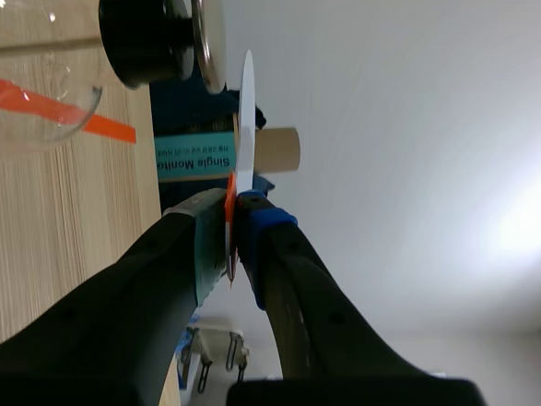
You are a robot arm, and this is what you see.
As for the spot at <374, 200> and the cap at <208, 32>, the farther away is the spot at <374, 200>.
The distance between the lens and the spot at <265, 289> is 10.1 cm.
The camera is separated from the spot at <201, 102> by 54.2 cm.
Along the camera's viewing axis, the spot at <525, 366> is 216.0 cm out.
